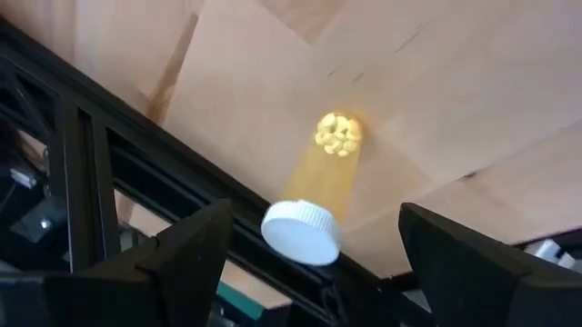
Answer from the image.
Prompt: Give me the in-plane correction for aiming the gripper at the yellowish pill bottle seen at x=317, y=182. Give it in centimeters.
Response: Left 0.1cm and up 1.3cm

